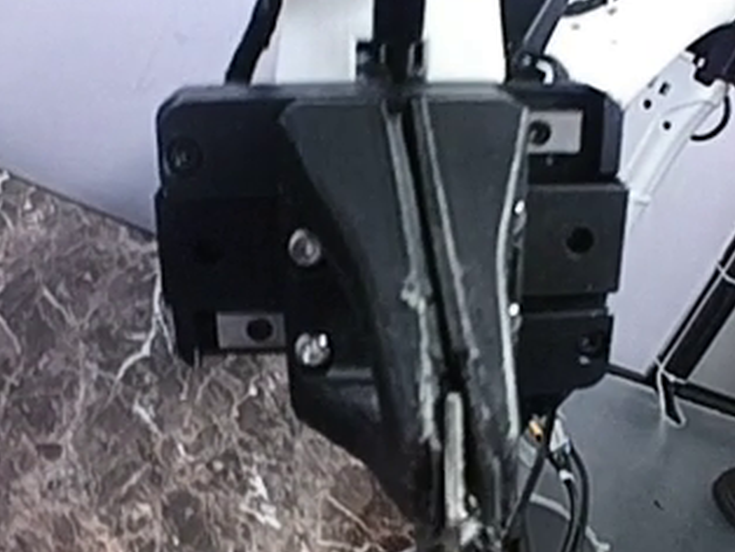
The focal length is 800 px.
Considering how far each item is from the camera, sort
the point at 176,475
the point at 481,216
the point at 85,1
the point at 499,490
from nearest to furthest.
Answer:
1. the point at 499,490
2. the point at 481,216
3. the point at 176,475
4. the point at 85,1

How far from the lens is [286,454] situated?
0.543 m

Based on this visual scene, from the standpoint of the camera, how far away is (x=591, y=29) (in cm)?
32.3

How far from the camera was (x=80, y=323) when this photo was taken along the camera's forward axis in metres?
0.568

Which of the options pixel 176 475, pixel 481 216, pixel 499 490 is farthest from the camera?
pixel 176 475

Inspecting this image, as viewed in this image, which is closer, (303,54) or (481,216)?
(481,216)

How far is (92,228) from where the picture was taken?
682mm

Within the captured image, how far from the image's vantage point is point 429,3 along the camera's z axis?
0.560ft

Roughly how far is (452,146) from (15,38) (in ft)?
2.333

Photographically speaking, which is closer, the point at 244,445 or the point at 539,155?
the point at 539,155

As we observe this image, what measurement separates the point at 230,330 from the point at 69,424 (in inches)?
13.89

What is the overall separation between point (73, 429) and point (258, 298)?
0.357m

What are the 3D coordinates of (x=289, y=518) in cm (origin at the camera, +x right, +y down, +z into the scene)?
(-5.1, 15.3, 49.3)

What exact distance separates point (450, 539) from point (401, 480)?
0.011 meters

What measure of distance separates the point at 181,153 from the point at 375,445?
6.9 centimetres

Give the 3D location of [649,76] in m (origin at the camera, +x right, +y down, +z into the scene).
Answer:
(0.127, -0.090, 0.339)

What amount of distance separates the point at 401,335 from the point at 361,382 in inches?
1.87

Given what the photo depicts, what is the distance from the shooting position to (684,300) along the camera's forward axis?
2.649 ft

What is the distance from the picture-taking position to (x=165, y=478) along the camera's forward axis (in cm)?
48.0

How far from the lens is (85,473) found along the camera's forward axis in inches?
17.93

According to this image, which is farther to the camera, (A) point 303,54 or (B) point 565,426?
(B) point 565,426

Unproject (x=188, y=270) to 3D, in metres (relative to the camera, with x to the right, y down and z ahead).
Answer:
(-0.039, -0.001, 0.172)

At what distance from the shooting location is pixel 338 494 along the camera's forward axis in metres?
0.530
